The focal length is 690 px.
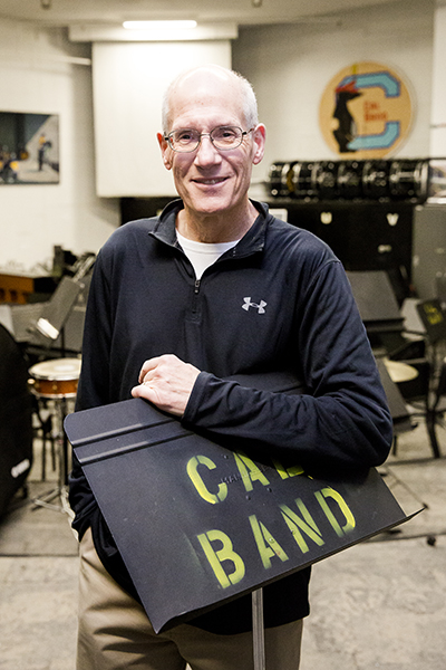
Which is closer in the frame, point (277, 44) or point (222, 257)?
point (222, 257)

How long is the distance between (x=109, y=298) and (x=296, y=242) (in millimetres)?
420

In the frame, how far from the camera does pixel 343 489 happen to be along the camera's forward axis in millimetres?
1249

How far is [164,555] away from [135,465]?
0.15 meters

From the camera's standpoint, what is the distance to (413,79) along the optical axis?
8.41 meters

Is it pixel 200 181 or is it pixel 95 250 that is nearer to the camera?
pixel 200 181

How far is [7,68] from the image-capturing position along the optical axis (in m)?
8.65

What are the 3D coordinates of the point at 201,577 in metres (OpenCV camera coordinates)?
(-0.03, 0.37, 1.07)

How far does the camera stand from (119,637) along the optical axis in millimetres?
1399

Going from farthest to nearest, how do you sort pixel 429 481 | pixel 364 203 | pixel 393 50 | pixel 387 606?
pixel 393 50
pixel 364 203
pixel 429 481
pixel 387 606

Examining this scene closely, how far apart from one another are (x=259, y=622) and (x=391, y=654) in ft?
6.42

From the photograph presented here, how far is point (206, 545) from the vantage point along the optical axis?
1.10 m

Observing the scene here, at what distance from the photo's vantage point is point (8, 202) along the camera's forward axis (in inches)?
345

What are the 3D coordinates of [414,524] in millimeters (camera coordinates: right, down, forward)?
(1132, 1118, 4090)

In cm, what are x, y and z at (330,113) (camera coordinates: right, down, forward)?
(140, -288, 901)

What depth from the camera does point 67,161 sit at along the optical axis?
30.4 feet

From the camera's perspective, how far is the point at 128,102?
8969 mm

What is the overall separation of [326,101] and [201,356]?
8354 mm

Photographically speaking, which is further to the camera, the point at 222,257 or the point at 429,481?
the point at 429,481

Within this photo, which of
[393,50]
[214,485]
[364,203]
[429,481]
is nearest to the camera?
[214,485]

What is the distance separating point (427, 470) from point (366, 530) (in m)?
3.87

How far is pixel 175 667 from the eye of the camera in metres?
1.45

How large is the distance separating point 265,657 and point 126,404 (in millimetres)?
621
